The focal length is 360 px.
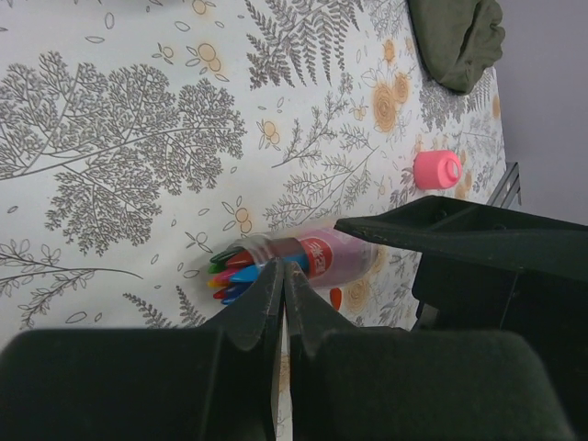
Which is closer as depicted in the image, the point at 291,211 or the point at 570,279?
the point at 570,279

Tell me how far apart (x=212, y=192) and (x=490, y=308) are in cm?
15.9

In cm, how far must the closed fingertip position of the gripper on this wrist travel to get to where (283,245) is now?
5.4

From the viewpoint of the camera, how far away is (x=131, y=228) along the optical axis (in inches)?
6.98

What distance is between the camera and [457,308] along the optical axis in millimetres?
189

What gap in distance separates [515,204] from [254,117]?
26.23 inches

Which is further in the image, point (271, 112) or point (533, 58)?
point (533, 58)

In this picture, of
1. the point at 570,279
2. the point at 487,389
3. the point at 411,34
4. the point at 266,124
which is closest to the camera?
the point at 487,389

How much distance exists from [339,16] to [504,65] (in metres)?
0.455

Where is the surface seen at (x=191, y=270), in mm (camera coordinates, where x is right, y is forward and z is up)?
(-53, 202, -26)

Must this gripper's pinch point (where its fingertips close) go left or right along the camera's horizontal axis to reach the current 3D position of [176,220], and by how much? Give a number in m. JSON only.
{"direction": "left", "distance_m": 0.058}

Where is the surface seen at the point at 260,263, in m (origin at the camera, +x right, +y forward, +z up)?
(-0.014, 0.188, -0.020)

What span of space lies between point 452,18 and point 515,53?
0.260m

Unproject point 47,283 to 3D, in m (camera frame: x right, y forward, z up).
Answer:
(-0.102, 0.152, -0.025)

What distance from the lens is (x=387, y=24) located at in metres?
0.338

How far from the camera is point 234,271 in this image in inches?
7.54

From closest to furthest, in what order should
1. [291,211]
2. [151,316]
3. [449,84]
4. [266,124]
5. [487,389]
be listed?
[487,389]
[151,316]
[266,124]
[291,211]
[449,84]

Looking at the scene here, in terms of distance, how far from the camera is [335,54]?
0.285 m

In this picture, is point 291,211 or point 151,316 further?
point 291,211

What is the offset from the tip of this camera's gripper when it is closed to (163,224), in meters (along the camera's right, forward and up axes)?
(-0.064, 0.039, 0.018)

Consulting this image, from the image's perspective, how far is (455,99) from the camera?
46.3cm

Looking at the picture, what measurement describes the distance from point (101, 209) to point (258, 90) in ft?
0.402

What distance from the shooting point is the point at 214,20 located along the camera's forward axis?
20.5 centimetres

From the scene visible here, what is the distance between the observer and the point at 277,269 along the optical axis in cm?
13.0

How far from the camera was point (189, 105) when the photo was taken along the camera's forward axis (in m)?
0.196

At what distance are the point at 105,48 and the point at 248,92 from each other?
8.5cm

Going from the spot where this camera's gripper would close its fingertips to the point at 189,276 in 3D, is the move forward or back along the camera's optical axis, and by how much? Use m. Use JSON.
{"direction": "forward", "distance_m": 0.052}
